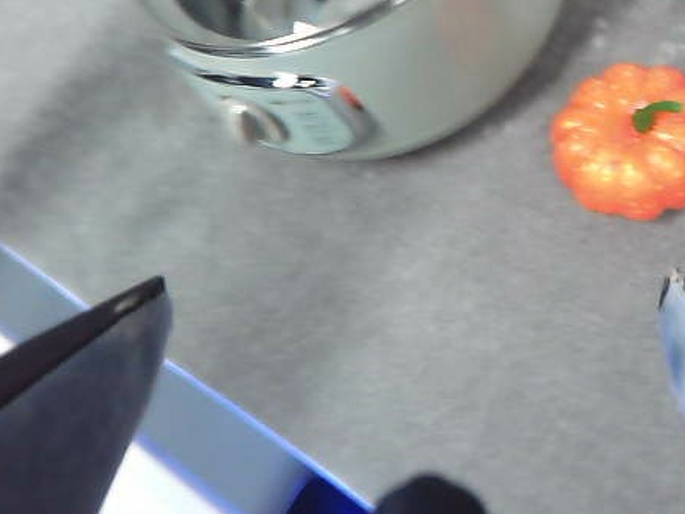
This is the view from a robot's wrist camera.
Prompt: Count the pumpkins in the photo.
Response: There is one pumpkin in the photo.

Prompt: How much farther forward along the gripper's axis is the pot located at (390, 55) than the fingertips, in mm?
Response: About 219 mm.

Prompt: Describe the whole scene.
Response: A pale, rounded cooking appliance with a shiny rim and a control panel sits on a grey surface, near an orange pumpkin-like item with a green stem. The gripper's fingers show at the left and right edges, and a blue-edged, white object is at the lower left.

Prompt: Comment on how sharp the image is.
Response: The image is rather soft and blurry, so fine details are hard to make out.

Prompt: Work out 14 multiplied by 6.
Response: 14 multiplied by 6 is 84.

